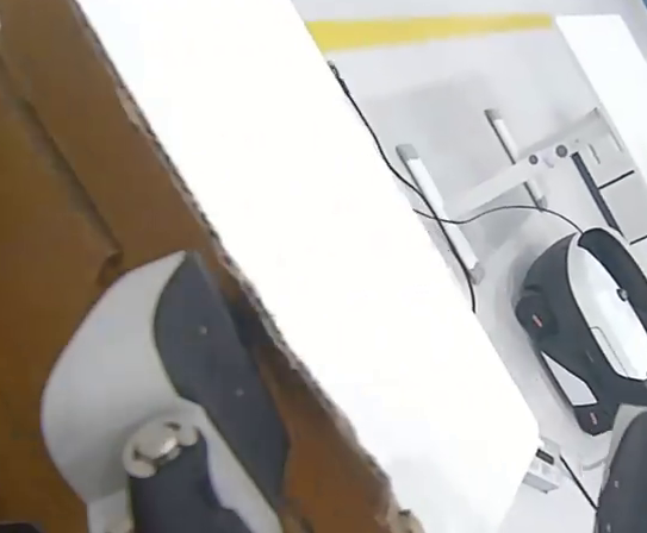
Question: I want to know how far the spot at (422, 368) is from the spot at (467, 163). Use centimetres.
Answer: 169 centimetres

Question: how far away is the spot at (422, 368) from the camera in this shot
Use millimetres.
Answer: About 566 millimetres from the camera.

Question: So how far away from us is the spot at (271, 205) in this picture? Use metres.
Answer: Approximately 0.52 metres.

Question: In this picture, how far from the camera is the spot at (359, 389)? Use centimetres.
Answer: The camera is 51 centimetres from the spot at (359, 389).

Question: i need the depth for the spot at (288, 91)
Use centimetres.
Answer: 58 centimetres or so.

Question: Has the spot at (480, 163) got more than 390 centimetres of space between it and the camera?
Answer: No

